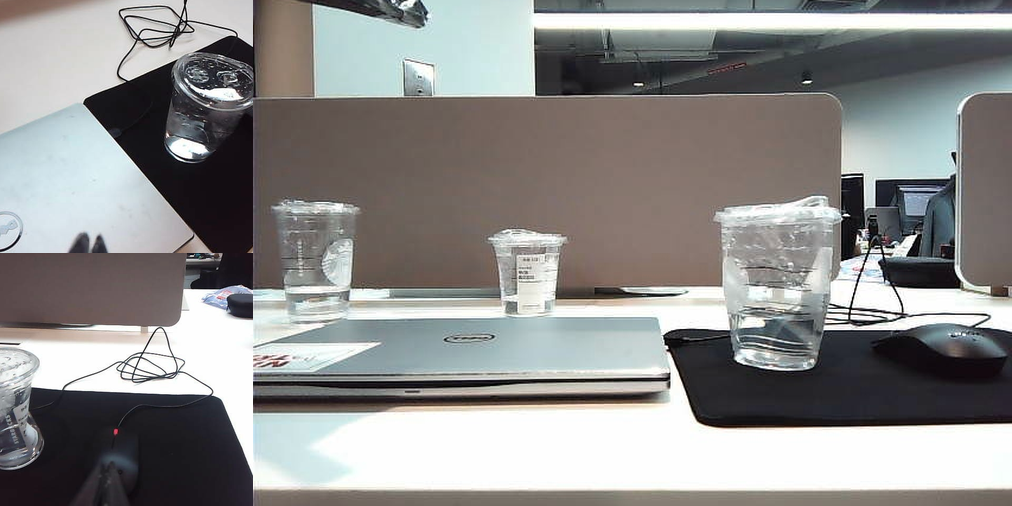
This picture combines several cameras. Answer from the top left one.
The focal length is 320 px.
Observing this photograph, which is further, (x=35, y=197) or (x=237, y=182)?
(x=237, y=182)

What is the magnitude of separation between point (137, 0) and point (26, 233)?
0.549 m

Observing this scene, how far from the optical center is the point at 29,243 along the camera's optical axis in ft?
1.028

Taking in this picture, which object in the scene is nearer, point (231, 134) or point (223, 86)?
point (223, 86)

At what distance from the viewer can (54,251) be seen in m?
0.312

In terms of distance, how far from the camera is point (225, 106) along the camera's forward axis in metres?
0.325

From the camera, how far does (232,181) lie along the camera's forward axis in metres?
0.408

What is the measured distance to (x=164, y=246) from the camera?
33.1 cm

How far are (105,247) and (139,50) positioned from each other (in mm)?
363

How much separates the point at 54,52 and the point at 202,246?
380 mm

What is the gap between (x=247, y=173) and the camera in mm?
420

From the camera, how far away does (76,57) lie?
1.766 ft

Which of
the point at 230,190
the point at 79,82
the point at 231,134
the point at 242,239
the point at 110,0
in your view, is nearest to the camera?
the point at 242,239

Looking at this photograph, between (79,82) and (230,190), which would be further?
(79,82)

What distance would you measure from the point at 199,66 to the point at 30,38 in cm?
33.5

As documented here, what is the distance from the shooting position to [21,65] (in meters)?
0.508

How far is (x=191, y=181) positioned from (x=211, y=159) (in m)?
0.048

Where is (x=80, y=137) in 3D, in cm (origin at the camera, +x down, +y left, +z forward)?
(1.4, 5.9, 40.4)

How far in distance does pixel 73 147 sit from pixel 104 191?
7.1cm

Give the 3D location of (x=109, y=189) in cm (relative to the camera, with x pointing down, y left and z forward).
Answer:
(7.2, 1.9, 36.3)

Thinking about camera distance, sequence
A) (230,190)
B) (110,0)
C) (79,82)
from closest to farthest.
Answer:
(230,190), (79,82), (110,0)

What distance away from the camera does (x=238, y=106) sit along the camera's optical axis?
0.326m

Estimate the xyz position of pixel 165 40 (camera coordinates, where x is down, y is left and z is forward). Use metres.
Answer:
(-0.164, -0.073, 0.604)
